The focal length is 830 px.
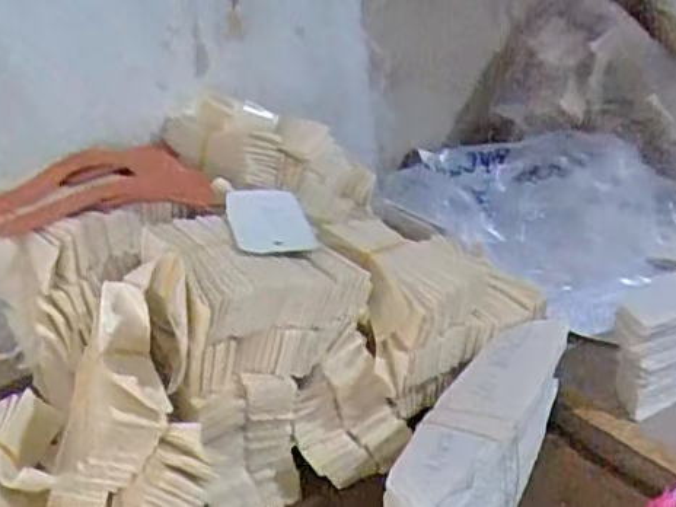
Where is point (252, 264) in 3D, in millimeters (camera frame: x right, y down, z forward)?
(-51, 6, 492)

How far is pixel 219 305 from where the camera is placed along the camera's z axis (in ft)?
1.525

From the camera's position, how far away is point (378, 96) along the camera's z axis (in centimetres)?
83.7

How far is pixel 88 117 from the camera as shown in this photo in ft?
2.176

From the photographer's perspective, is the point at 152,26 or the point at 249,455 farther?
the point at 152,26

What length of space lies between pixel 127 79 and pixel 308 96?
0.239 m

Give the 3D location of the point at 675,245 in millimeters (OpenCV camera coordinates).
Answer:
(317, -8, 766)

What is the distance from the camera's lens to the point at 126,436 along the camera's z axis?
0.462 meters

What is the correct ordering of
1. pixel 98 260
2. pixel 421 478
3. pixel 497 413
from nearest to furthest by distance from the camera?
pixel 421 478 < pixel 497 413 < pixel 98 260

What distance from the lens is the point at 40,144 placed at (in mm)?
648

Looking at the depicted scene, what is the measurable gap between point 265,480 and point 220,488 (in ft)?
0.122

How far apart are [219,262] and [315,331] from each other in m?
0.072

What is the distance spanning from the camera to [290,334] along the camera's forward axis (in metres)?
0.498

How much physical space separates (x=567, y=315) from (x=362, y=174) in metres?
0.217

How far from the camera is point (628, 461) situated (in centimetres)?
53.1

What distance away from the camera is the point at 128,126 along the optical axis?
0.687 meters

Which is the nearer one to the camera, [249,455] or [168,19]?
[249,455]

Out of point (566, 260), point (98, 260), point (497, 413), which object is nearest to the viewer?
point (497, 413)

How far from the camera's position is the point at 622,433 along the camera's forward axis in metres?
0.547

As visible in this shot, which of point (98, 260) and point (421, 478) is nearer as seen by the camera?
point (421, 478)

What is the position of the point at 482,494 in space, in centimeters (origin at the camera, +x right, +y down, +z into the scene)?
(8.1, 13.5, 45.9)

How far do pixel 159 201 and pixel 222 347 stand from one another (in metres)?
0.143

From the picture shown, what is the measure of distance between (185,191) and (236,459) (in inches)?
7.73
